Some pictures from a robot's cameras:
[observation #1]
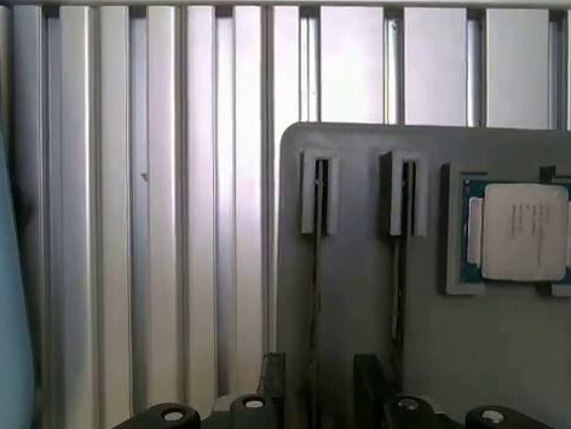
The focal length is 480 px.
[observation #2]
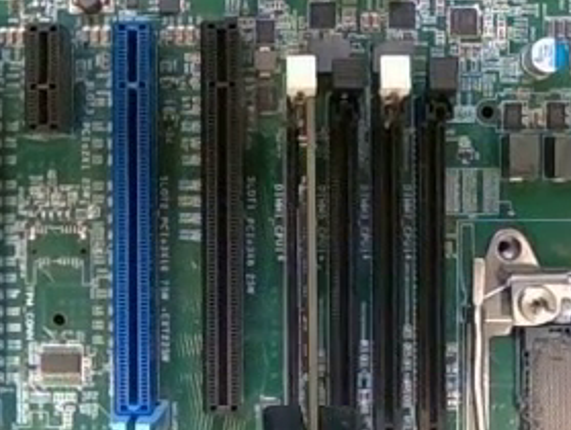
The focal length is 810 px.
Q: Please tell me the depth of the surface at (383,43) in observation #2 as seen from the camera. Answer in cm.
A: about 19.0 centimeters
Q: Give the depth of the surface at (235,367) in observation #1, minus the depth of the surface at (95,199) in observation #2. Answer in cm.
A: 3.2 centimeters
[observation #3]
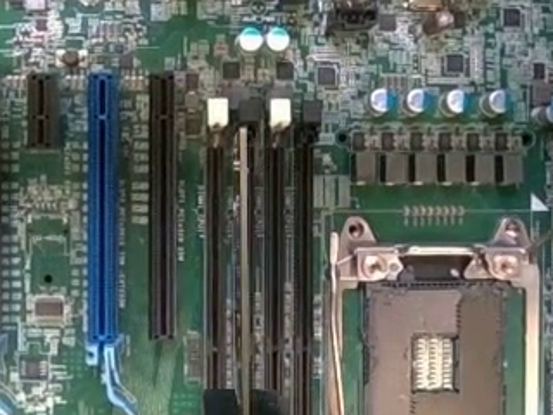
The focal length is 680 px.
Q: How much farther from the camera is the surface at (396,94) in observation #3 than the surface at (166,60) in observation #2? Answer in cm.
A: 5.6 centimeters
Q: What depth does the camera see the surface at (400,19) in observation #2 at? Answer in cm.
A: about 19.2 centimeters
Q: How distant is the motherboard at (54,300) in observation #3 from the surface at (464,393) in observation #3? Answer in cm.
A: about 14.8 centimeters
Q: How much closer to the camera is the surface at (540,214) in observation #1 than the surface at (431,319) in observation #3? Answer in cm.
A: 4.3 centimeters
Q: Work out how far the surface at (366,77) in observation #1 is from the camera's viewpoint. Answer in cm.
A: about 22.5 centimeters
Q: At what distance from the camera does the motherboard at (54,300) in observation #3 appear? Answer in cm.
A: about 22.9 centimeters
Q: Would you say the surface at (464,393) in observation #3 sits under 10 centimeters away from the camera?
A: no
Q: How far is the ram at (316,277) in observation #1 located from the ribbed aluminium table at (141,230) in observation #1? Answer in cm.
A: about 8.6 centimeters
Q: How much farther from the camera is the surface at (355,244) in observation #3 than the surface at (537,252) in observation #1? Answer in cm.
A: 3.9 centimeters
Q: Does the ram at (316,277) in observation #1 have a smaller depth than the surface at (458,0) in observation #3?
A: yes
